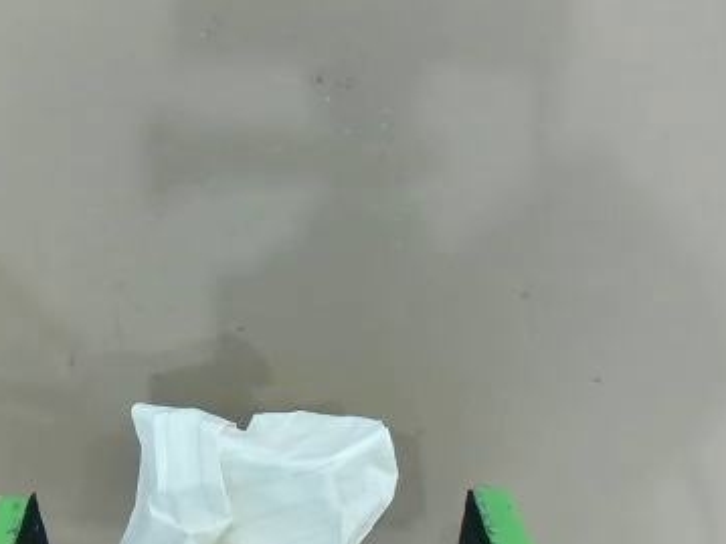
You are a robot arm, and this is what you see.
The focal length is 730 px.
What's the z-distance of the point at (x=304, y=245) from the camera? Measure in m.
about 0.149 metres

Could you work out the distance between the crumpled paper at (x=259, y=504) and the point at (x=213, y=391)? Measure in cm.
about 3.3 centimetres

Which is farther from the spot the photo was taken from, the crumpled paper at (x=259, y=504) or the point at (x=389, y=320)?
the point at (x=389, y=320)

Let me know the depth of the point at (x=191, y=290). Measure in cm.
about 15.0 centimetres

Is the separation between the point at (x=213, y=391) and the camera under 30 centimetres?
yes

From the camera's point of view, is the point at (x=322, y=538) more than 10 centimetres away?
yes

